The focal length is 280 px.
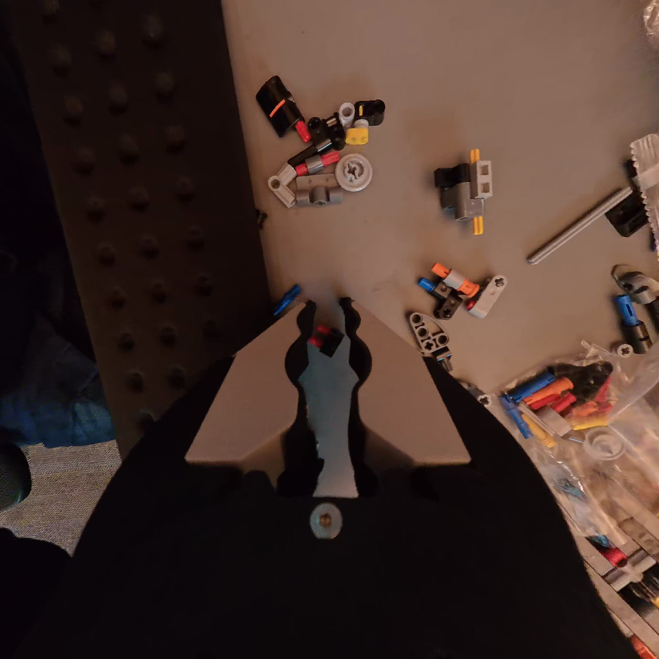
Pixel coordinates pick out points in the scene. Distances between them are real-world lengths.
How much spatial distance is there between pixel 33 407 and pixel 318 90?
0.37 meters

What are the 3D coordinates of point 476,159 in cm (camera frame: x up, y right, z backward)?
(8.1, 7.0, -13.2)

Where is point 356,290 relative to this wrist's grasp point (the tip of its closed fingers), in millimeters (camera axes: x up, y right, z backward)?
(7, 15, -1)

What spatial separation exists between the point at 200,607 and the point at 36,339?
322 millimetres

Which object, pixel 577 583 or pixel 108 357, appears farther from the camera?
pixel 108 357

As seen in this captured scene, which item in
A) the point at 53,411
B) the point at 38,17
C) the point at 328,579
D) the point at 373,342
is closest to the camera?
the point at 328,579

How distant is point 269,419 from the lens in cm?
7.2

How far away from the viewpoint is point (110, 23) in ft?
0.40

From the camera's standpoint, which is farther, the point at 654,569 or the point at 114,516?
the point at 654,569

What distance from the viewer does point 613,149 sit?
0.14 meters

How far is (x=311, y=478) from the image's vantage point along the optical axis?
165 millimetres

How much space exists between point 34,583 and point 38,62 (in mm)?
291

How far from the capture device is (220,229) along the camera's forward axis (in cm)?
13.1

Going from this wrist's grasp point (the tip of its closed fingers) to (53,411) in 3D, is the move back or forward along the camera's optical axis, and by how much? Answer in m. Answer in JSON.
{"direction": "forward", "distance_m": 0.119}

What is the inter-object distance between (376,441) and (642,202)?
0.18 m

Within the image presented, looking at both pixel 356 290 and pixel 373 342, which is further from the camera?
pixel 356 290

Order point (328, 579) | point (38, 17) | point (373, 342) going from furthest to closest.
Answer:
point (38, 17) → point (373, 342) → point (328, 579)

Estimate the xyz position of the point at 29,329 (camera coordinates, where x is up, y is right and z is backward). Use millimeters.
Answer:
(0, -264, -243)

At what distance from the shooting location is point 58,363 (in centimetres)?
25.3

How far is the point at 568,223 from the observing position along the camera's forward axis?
14.3 cm

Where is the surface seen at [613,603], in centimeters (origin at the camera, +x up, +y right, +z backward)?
(-13.5, 14.0, -13.7)

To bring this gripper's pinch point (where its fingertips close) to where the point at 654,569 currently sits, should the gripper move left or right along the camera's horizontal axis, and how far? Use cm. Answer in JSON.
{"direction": "right", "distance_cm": 16.0}

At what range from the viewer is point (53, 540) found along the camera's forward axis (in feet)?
3.32

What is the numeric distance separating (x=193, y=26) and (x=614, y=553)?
32.3 centimetres

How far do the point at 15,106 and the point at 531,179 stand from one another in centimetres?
39.5

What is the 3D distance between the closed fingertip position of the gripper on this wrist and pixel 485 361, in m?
0.09

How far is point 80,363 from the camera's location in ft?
0.83
